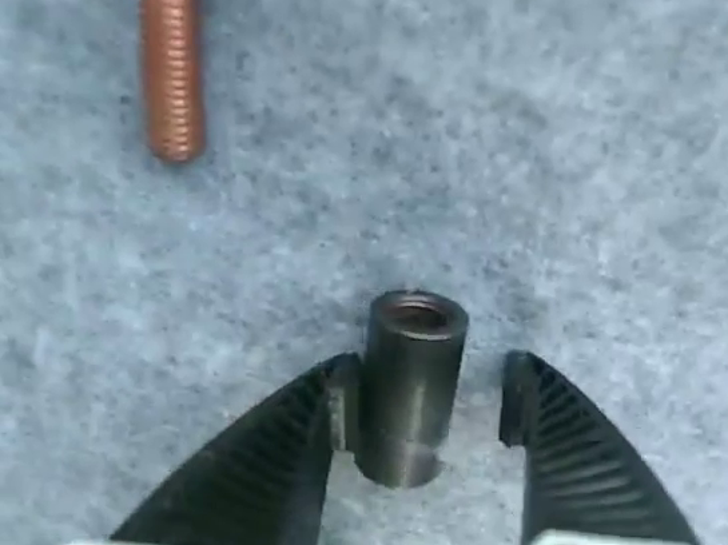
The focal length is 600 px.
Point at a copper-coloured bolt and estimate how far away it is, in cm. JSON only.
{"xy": [171, 71], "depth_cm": 9.2}
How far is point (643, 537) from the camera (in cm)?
7.8
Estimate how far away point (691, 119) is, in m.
0.103
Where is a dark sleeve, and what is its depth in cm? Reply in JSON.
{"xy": [404, 405], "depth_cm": 10.3}
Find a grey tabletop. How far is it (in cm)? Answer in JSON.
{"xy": [668, 138], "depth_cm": 10.4}
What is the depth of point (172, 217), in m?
0.108
